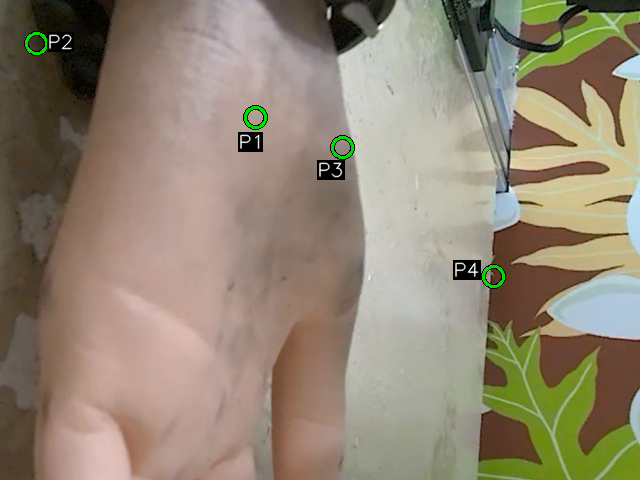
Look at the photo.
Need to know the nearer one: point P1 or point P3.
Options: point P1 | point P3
point P1
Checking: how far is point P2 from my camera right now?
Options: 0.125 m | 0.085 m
0.125 m
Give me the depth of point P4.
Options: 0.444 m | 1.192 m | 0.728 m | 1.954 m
0.728 m
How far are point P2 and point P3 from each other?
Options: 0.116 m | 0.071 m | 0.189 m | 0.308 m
0.071 m
